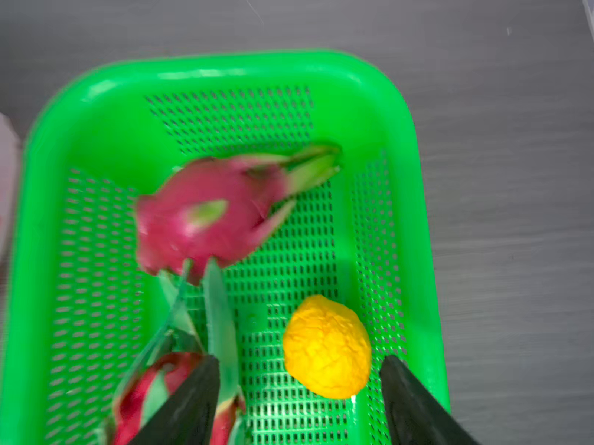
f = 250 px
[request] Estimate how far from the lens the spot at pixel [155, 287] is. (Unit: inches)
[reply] 9.9 inches.
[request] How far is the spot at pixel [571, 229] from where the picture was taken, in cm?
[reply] 25.0 centimeters.
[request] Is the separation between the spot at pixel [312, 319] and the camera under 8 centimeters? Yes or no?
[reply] No.
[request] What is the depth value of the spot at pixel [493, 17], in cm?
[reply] 29.3 centimeters.
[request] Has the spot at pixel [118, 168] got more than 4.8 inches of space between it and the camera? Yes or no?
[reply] Yes.
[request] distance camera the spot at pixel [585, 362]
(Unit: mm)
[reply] 230 millimeters.
